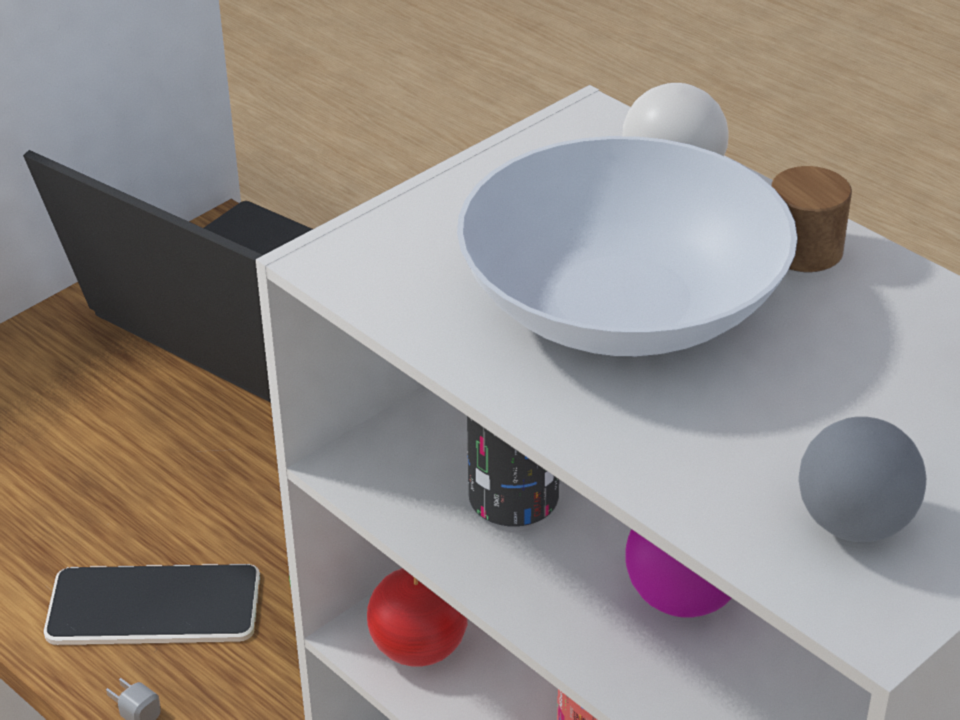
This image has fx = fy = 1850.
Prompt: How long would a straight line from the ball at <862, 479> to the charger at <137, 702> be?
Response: about 70.1cm

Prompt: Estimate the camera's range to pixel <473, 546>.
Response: about 105.7cm

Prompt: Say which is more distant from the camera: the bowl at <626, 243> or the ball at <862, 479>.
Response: the bowl

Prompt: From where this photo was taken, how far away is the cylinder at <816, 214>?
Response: about 97.9cm

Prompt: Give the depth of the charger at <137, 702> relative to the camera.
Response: about 133.7cm

